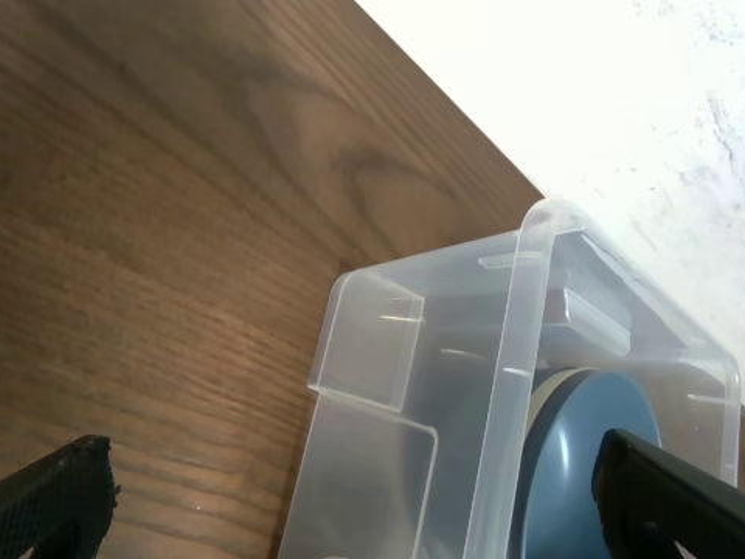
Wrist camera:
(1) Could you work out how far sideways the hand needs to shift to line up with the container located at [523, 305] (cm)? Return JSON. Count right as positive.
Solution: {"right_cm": 6.6}
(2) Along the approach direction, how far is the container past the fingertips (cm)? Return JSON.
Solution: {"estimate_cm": 8.9}
